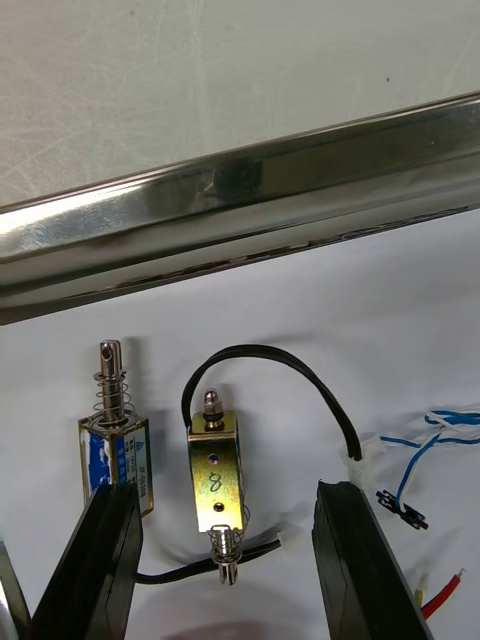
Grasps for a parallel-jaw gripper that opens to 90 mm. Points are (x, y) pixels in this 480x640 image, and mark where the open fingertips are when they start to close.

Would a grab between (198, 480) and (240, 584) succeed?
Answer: No

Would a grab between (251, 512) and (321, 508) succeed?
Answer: No

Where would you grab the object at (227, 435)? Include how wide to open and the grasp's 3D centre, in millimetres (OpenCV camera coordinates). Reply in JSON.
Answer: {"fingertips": [[161, 493], [280, 482]], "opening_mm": 37, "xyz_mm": [-3, 55, 120]}

